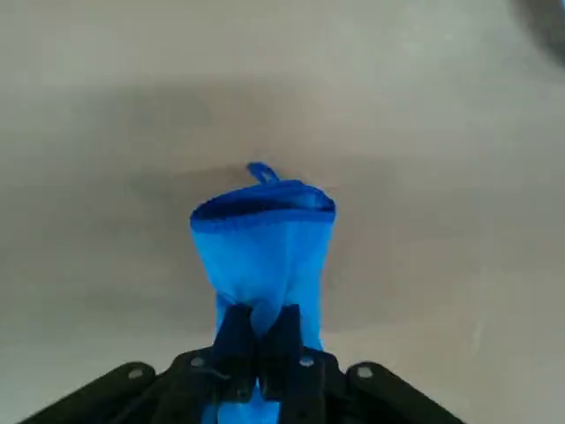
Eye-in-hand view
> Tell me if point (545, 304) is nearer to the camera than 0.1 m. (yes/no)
No.
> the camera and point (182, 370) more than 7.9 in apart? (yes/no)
No.
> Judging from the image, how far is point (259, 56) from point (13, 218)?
Around 233 mm.
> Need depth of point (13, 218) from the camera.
Around 272 mm.
